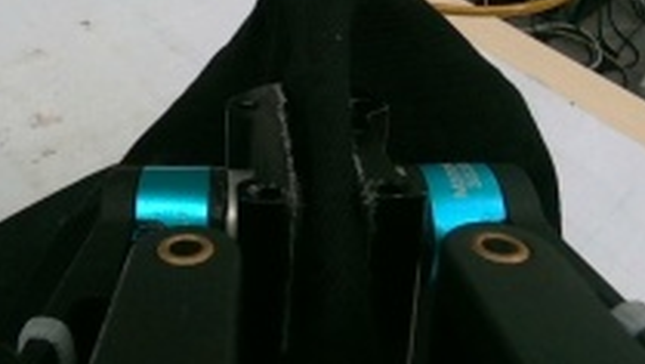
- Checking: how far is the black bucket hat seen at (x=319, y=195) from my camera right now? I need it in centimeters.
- About 8.8 centimeters from the camera.
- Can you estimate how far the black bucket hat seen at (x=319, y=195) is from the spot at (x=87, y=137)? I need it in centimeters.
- Around 36.6 centimeters.
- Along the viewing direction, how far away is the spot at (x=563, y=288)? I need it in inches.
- Around 2.7 inches.
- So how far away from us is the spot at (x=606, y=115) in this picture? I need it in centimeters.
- 53.6 centimeters.
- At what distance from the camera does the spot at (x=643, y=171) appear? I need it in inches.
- Close to 19.5 inches.
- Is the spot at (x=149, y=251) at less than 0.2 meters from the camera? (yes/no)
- yes
